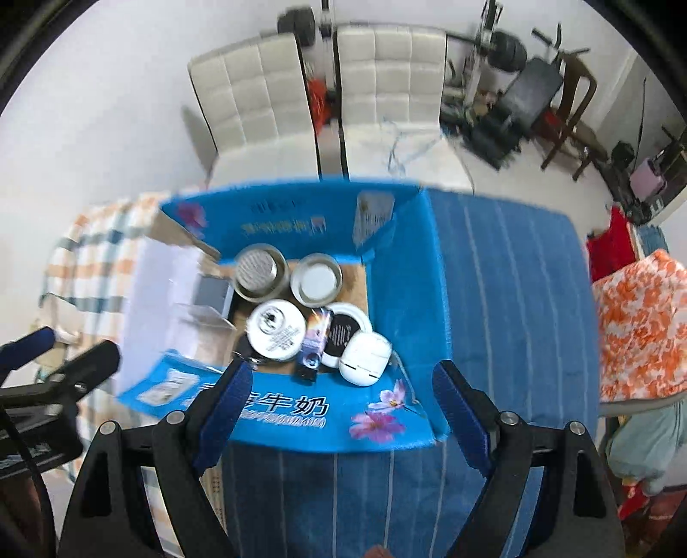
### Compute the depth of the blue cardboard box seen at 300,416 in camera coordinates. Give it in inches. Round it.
9 inches.

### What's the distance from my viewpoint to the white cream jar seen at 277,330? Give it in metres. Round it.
0.29 metres.

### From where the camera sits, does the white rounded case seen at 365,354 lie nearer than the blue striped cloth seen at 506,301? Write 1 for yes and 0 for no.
1

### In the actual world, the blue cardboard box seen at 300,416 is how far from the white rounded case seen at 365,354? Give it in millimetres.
86 millimetres.

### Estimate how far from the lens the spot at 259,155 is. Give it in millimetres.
855 millimetres.

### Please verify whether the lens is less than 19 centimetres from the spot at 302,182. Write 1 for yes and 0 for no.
0

